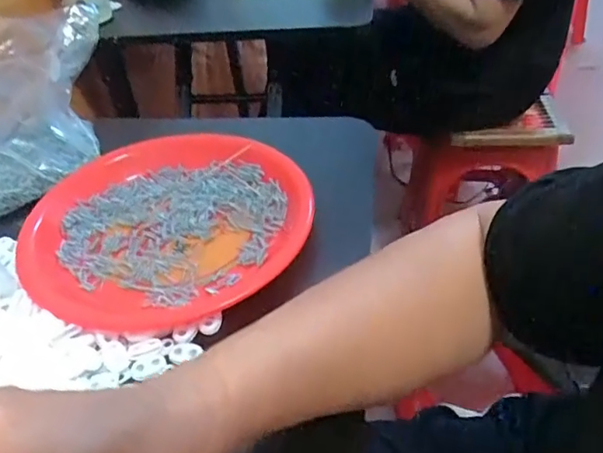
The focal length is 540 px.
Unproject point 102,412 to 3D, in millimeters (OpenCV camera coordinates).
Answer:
(-74, 69, 202)

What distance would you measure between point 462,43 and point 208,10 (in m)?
0.432

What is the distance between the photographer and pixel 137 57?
2.740 feet

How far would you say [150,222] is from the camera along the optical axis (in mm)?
454

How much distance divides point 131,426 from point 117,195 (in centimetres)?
32.0

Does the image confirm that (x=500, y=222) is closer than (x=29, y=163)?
Yes

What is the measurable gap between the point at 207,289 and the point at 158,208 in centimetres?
11.0

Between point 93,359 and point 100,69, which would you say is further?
point 100,69

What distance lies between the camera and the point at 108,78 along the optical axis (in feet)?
2.825

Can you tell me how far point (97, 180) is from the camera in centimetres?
50.0

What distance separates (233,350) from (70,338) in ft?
0.516

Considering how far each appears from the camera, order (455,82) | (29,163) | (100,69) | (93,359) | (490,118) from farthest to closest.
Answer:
1. (490,118)
2. (455,82)
3. (100,69)
4. (29,163)
5. (93,359)

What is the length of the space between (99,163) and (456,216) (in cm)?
33.7

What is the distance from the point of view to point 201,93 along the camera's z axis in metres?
0.906

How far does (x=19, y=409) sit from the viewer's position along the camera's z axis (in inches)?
7.35

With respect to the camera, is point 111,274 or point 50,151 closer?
point 111,274

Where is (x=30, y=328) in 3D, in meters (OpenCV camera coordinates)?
(-0.181, 0.068, 0.359)

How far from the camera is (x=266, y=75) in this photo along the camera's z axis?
906 millimetres

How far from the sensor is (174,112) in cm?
93.5

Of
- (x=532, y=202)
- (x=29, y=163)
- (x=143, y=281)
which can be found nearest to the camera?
(x=532, y=202)

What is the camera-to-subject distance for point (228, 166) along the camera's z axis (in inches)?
19.83

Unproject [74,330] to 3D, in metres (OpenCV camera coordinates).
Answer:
(-0.151, 0.069, 0.357)

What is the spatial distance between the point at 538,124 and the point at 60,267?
3.252 ft
